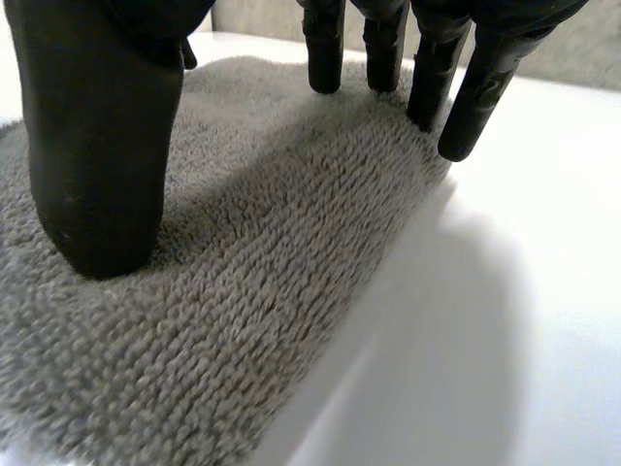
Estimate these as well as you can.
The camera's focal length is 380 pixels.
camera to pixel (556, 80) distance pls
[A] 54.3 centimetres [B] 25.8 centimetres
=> [A] 54.3 centimetres
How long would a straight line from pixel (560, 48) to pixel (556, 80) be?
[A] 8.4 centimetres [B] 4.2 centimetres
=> [B] 4.2 centimetres
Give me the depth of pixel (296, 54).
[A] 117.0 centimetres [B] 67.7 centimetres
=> [B] 67.7 centimetres
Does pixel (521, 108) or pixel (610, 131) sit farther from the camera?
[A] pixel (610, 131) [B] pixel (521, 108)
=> [B] pixel (521, 108)
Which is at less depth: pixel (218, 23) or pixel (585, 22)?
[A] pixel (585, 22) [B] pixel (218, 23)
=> [A] pixel (585, 22)
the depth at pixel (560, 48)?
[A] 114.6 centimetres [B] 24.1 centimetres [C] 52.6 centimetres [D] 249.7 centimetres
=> [C] 52.6 centimetres
